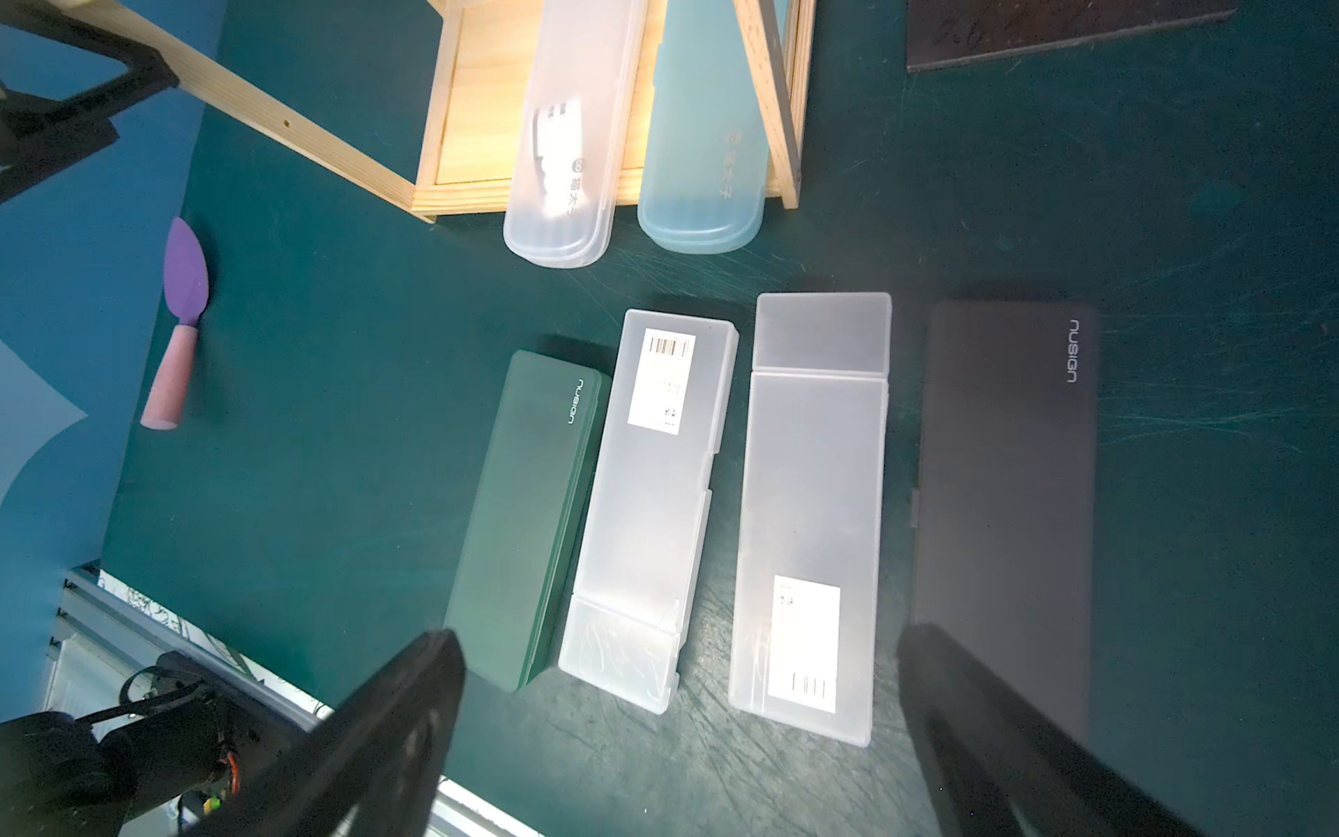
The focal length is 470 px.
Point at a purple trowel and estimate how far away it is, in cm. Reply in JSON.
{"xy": [183, 263], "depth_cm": 51.3}
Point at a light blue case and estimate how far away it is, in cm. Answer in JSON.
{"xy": [704, 176], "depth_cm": 27.4}
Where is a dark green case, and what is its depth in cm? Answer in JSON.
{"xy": [532, 495], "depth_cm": 31.0}
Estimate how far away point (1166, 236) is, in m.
0.229
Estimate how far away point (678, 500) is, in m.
0.277
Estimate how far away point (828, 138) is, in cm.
29.3
